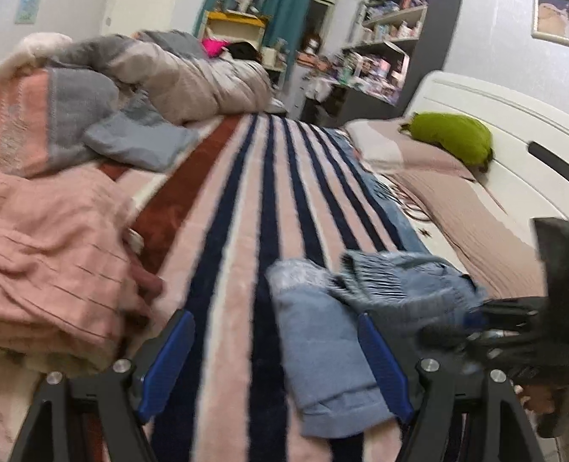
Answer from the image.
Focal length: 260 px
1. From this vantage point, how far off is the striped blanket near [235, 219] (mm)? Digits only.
390
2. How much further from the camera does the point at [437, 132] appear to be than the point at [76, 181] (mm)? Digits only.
678
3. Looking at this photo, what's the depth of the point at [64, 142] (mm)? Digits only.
348
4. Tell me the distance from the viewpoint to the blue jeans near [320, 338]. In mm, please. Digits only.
203
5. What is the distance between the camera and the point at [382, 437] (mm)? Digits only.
167
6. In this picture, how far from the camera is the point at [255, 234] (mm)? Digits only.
374
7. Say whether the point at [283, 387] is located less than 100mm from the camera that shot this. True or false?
False.
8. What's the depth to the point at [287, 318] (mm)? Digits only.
222
